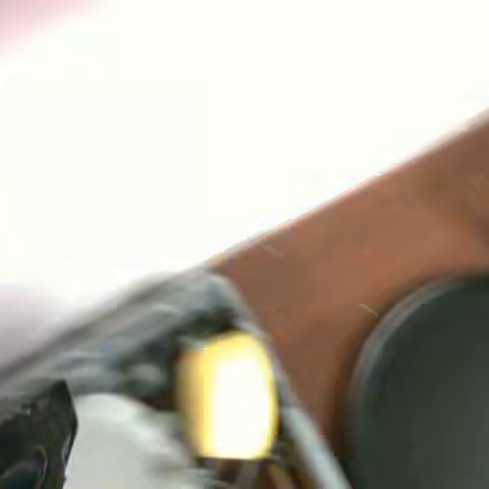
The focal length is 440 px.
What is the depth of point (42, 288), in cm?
48.6
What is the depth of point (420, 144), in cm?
60.2
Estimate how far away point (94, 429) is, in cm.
43.3
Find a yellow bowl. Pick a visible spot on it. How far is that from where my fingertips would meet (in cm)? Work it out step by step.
Where the fingertips would meet: pixel (288, 401), depth ≈ 9.5 cm
Yellow bowl: pixel (223, 395), depth ≈ 36.1 cm
Forward = object depth - fingertip depth = 36.1 - 9.5 = 26.6 cm
Right of the fingertips ≈ -5.6 cm
Down from the fingertips ≈ 8.9 cm
Distance = sqrt(forward^2 + right^2 + down^2) = sqrt(26.6^2 + (-5.6)^2 + 8.9^2) = 28.6 cm
